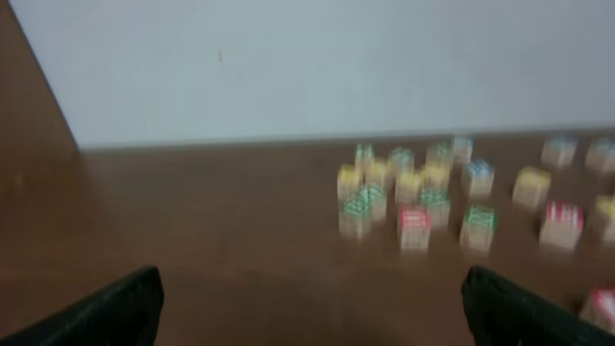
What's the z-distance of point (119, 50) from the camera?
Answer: That's 57.2 centimetres.
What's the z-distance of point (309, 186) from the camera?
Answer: That's 47.3 centimetres.
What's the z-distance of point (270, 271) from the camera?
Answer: That's 33.0 centimetres.
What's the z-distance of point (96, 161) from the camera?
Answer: That's 60.6 centimetres.
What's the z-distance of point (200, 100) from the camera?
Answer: That's 60.8 centimetres.
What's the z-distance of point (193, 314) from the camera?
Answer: That's 28.9 centimetres.
